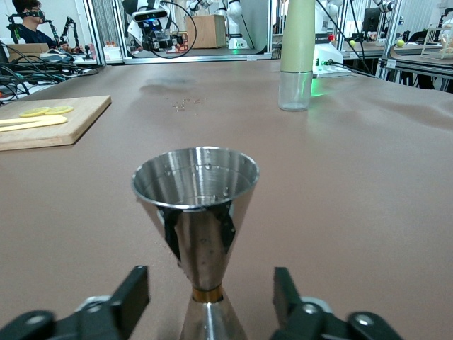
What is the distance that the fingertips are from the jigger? Around 68 millimeters, I'd say.
